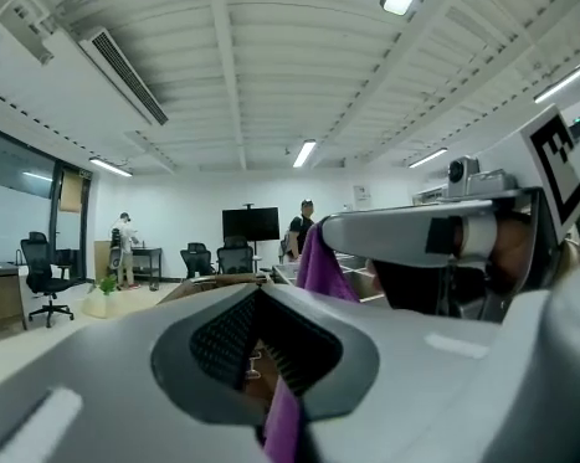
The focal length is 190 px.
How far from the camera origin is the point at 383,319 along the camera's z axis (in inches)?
3.04

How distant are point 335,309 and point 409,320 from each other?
32 mm

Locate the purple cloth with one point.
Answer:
[285,437]

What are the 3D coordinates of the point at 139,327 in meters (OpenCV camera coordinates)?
(-0.057, 0.042, 0.059)

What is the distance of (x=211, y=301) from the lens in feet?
0.28

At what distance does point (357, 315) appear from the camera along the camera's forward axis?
8.2 centimetres

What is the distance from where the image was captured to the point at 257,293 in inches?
4.19

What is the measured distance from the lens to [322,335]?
0.08m

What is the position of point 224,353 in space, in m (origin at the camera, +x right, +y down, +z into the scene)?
(-0.030, 0.062, 0.085)

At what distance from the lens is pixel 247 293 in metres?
0.10

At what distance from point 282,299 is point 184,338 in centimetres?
5.0

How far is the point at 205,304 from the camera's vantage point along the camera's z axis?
3.27 inches

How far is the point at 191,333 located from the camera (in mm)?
64
